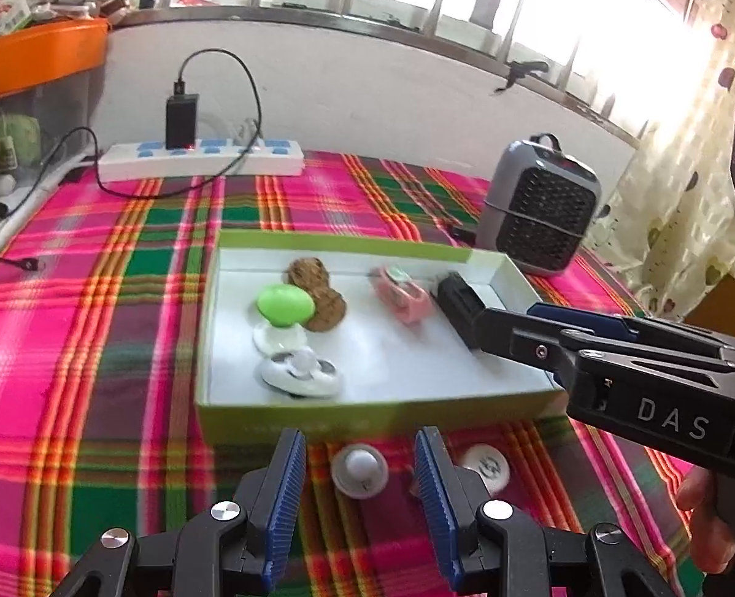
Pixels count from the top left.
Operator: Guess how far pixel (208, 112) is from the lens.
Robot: 50.5 centimeters
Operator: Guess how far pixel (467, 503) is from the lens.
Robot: 7.6 centimeters
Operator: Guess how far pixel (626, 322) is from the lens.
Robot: 15.0 centimeters
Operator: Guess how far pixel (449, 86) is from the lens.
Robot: 54.8 centimeters
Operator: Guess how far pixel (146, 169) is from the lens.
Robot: 36.5 centimeters
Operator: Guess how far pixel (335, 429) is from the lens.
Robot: 17.2 centimeters
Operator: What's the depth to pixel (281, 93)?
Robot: 51.5 centimeters
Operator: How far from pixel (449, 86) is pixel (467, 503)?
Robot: 63.0 centimeters
